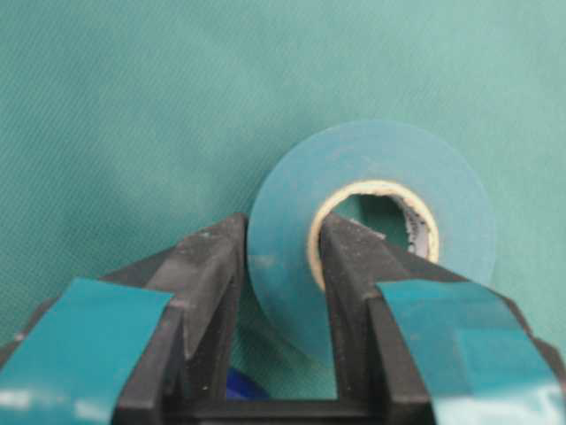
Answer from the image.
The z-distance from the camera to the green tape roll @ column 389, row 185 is 147 mm.
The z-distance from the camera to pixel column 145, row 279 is 104 mm.
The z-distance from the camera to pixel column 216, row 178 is 175 mm.
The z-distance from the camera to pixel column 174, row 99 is 172 mm.
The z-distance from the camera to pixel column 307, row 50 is 174 mm.
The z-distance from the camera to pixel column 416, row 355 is 77 mm.
